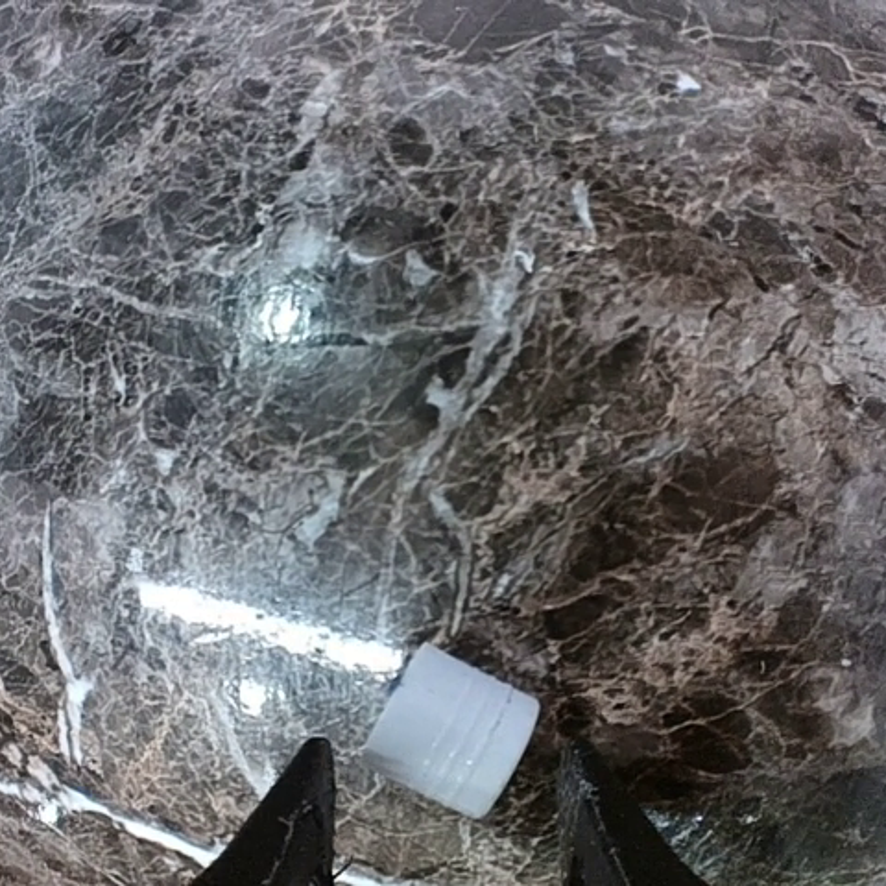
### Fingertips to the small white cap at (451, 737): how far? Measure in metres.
approximately 0.006 m

